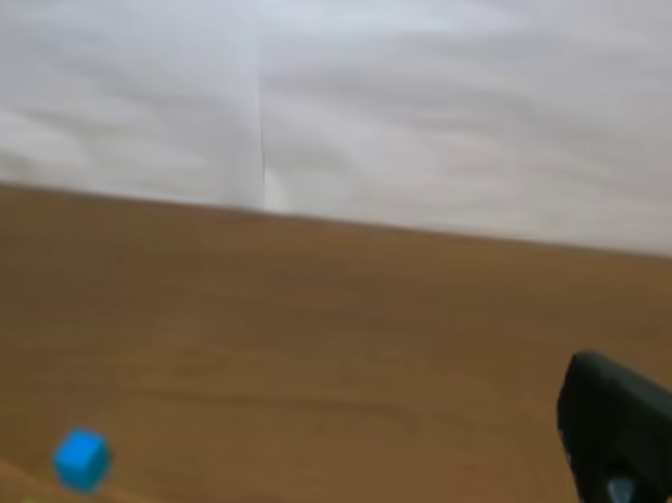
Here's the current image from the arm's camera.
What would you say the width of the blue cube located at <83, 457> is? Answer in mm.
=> 36 millimeters
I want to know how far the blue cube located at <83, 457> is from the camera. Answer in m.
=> 0.422 meters
